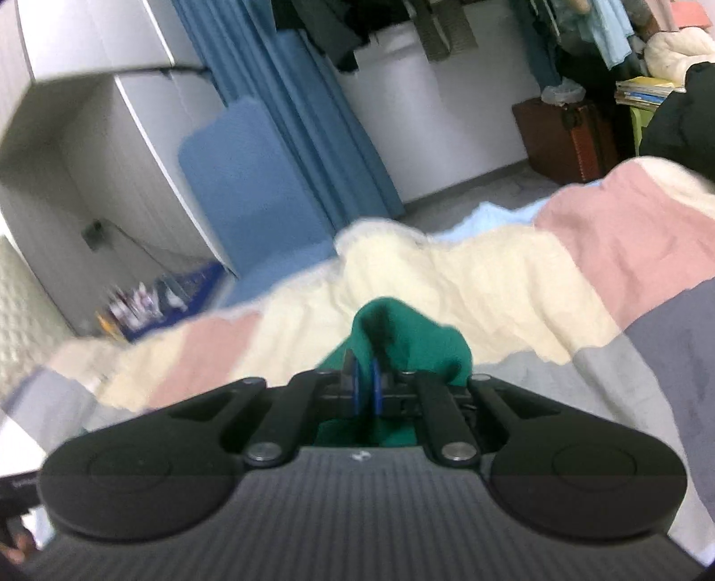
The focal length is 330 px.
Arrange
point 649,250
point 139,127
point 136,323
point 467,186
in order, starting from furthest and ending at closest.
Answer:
point 467,186 → point 136,323 → point 139,127 → point 649,250

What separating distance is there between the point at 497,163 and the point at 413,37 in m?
1.001

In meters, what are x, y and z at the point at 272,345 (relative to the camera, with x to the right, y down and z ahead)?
(-0.106, 0.076, 0.369)

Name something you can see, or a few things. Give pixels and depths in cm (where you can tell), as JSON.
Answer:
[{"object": "brown case", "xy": [568, 139]}, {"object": "blue curtain", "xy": [291, 112], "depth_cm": 153.5}, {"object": "green garment", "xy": [411, 340]}, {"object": "quilt", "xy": [492, 277], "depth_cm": 27.7}]

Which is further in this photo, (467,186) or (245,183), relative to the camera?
(467,186)

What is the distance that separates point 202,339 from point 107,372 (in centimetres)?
26.0

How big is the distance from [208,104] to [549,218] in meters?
1.654

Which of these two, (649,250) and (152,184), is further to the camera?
(152,184)

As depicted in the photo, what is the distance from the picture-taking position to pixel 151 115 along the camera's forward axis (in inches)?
36.22

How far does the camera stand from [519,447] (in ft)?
0.173

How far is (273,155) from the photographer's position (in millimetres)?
1024

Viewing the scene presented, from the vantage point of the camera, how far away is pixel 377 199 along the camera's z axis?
73.90 inches

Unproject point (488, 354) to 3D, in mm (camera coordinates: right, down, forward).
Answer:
(81, 49, 203)

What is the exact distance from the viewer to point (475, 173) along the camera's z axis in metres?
2.074

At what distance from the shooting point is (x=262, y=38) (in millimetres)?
1414

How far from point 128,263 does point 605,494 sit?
149.7cm

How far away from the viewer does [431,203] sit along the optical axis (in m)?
2.059

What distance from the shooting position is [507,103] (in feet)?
5.914
